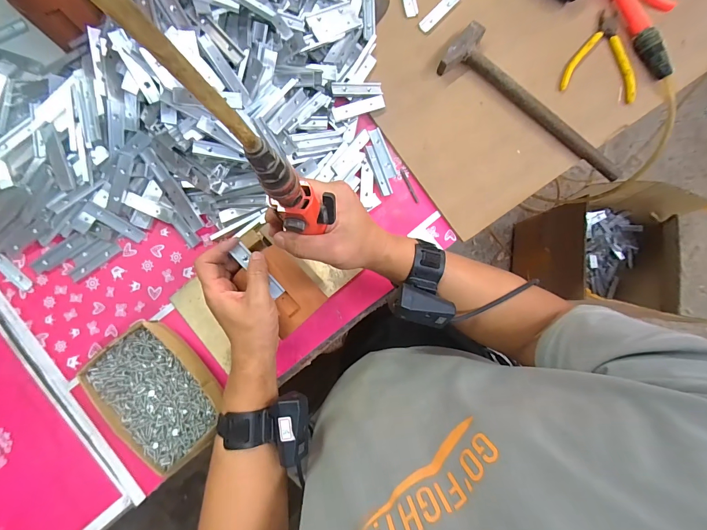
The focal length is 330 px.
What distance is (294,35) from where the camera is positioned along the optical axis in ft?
1.455

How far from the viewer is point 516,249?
3.561ft

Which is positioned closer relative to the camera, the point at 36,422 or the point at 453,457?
the point at 453,457

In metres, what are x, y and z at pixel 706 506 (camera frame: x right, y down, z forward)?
(0.173, 0.119, 0.162)

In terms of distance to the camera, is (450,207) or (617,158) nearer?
(450,207)

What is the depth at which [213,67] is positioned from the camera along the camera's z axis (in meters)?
0.401

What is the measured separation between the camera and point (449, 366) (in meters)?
0.397

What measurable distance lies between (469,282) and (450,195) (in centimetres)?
17.6

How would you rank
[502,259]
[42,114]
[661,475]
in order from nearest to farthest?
[661,475]
[42,114]
[502,259]

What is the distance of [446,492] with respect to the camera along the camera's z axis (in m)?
0.247

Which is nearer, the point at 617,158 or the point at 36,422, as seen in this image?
the point at 36,422

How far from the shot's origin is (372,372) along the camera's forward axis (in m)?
0.449

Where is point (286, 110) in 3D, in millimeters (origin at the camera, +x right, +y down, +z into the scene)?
(-91, -210, 448)

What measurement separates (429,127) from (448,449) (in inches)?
16.81

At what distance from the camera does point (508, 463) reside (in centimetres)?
23.2

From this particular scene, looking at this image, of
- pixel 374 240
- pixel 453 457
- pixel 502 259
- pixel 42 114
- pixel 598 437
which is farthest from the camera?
pixel 502 259

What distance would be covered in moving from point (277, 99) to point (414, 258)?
28.1 centimetres

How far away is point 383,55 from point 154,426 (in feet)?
1.979

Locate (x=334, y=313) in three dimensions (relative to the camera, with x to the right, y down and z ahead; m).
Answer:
(-0.028, 0.070, 0.476)

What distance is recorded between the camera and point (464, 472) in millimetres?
250

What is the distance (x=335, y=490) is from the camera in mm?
305

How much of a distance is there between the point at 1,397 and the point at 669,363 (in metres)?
0.750

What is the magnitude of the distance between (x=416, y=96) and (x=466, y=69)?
0.082m
